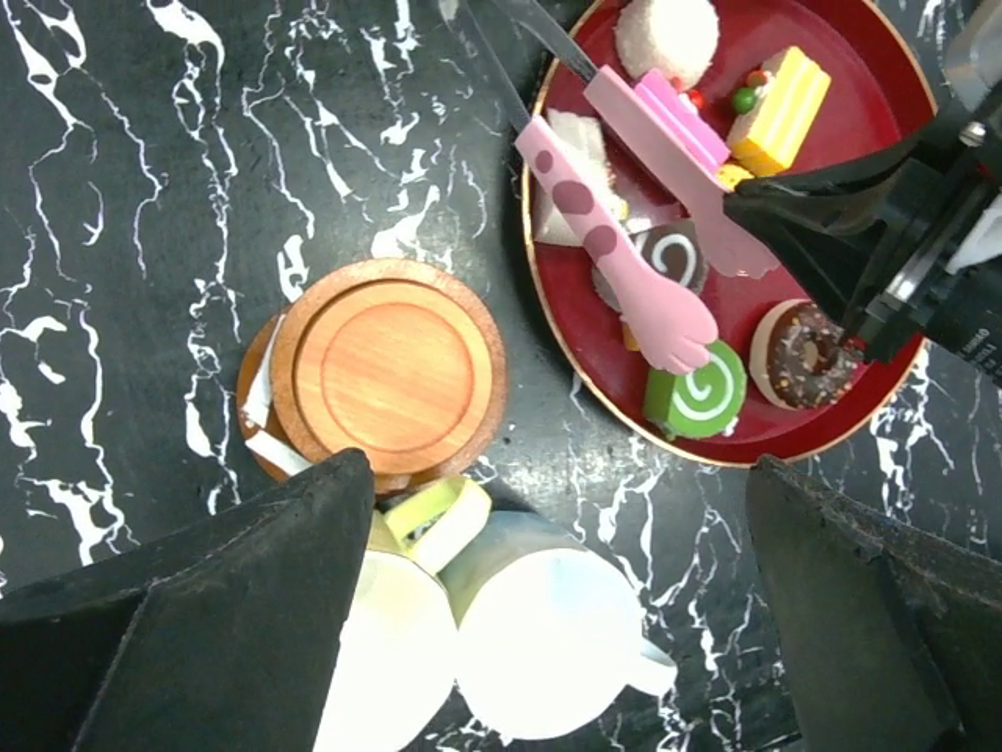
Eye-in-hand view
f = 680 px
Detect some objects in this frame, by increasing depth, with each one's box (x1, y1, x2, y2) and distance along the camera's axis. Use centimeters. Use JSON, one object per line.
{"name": "white mug", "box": [313, 478, 492, 752], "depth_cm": 25.0}
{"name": "white mug", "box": [442, 511, 676, 739], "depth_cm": 31.2}
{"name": "round wooden coaster", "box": [269, 260, 506, 494], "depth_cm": 31.3}
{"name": "round wooden coaster", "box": [235, 313, 290, 481], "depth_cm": 31.6}
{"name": "white square pastry", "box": [534, 110, 629, 248], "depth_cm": 35.4}
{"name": "chocolate donut", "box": [592, 219, 708, 312], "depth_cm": 36.3}
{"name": "green cake roll", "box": [643, 340, 748, 440], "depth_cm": 37.4}
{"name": "yellow cake slice", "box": [726, 47, 831, 177], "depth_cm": 38.6}
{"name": "red round tray", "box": [523, 0, 935, 465], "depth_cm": 44.8}

